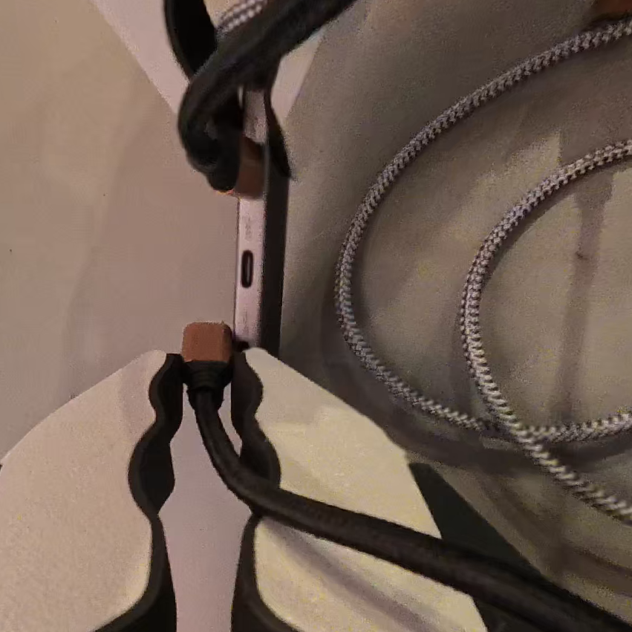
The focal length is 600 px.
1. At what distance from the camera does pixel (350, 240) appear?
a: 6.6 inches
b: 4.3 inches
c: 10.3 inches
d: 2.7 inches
a: 6.6 inches
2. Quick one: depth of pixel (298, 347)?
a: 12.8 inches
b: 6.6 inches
b: 6.6 inches
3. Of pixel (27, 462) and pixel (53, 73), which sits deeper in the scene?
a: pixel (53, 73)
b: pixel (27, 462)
a: pixel (53, 73)
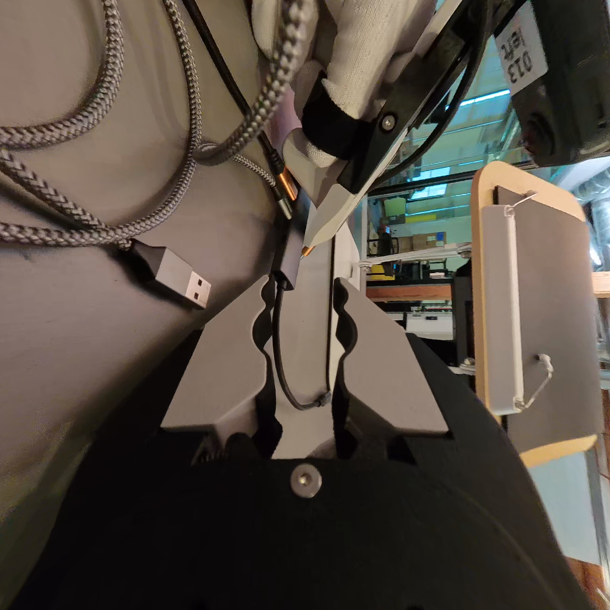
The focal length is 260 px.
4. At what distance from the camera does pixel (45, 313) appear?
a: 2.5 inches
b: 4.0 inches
a: 2.5 inches
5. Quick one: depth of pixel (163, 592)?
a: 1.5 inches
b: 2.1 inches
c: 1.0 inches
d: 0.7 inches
a: 1.5 inches
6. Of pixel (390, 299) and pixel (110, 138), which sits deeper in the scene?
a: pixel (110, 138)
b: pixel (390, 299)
b: pixel (390, 299)
